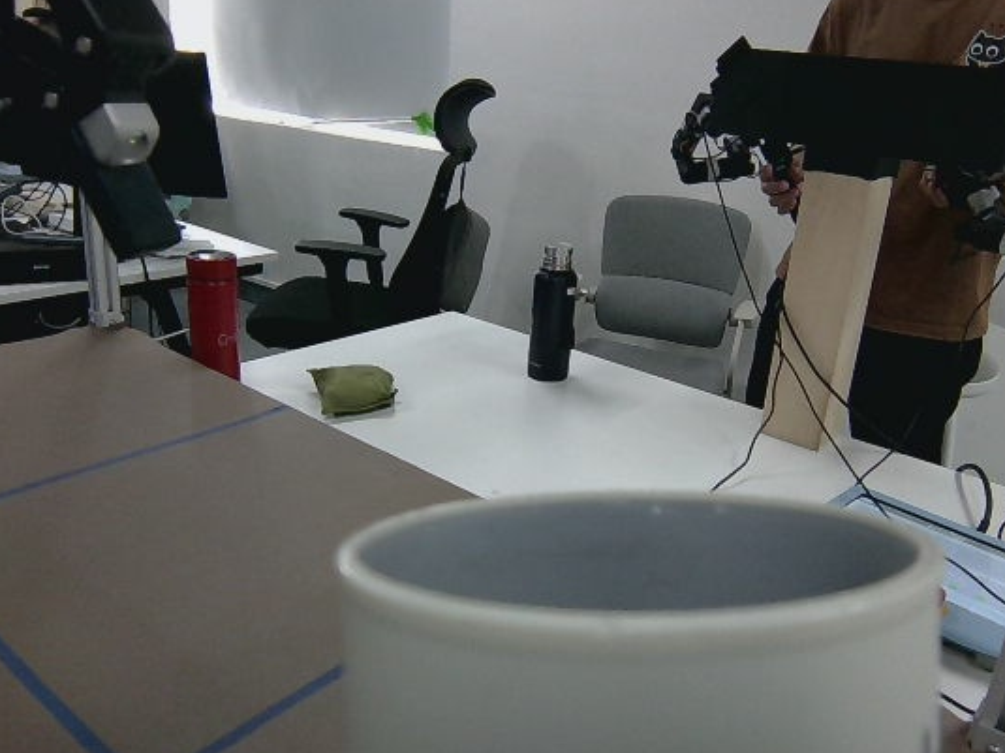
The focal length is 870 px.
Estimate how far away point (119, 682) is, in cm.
58.2
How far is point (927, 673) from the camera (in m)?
0.142
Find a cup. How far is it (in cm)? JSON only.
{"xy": [583, 654], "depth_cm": 12.7}
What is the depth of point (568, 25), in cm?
283.9
